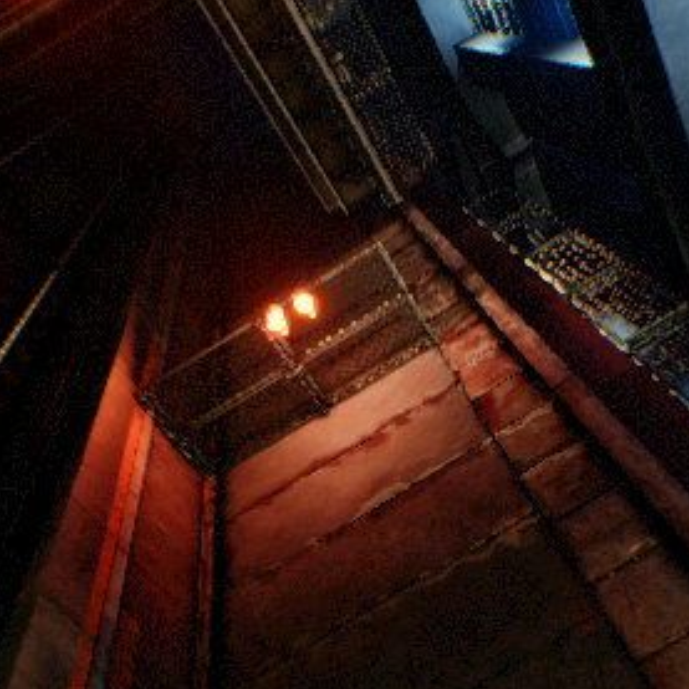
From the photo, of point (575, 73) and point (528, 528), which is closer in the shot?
point (528, 528)

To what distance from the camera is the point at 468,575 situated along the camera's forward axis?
29.7 ft

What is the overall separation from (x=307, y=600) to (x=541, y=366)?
4.79 meters

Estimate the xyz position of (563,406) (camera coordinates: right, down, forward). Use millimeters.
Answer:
(3076, 889, 10813)

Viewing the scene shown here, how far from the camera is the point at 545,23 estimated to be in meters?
32.8

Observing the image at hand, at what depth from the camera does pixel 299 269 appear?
23.7 m

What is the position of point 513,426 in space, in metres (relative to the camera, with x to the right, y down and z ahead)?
(2.43, 1.20, 11.08)

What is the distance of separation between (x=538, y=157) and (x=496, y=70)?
35.7ft

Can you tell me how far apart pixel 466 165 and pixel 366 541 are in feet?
177

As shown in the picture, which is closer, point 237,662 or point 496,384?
point 237,662

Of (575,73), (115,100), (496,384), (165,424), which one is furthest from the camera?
(115,100)

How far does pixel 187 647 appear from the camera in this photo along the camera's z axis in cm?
1039

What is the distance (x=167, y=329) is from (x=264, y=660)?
32.8 feet

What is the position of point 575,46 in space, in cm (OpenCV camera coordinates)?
(868, -1073, 3043)

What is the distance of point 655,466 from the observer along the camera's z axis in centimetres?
852

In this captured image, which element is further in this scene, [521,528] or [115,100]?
[115,100]

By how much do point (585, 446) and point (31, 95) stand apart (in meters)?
20.1

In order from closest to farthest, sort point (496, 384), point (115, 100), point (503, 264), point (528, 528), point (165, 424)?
1. point (528, 528)
2. point (496, 384)
3. point (165, 424)
4. point (503, 264)
5. point (115, 100)

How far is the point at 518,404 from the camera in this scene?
1150cm

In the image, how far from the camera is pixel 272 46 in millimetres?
21753

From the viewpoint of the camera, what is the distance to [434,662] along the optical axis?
8213 millimetres

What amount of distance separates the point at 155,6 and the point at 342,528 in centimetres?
3761

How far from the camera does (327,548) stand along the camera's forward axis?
1120 cm
